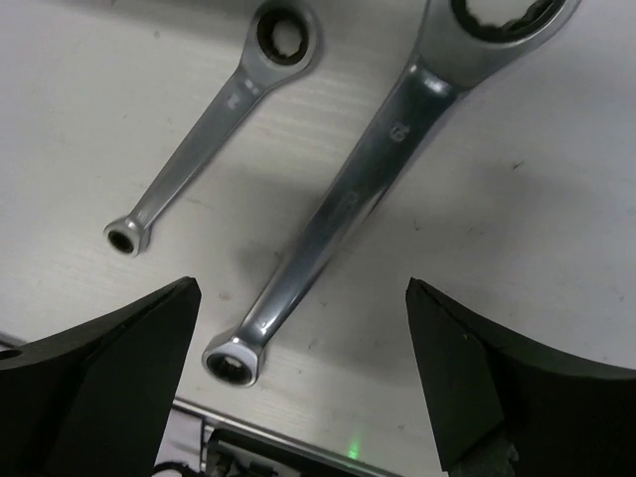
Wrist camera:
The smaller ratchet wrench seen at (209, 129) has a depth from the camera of 14.3 centimetres.
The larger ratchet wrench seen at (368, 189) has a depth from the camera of 13.9 centimetres.
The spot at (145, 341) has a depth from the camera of 10.5 centimetres.
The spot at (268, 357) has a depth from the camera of 21.1 centimetres.
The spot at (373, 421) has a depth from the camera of 22.2 centimetres.
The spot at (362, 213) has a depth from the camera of 14.6 centimetres.
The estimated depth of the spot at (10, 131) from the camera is 16.7 centimetres.
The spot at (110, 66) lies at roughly 14.0 centimetres from the camera.
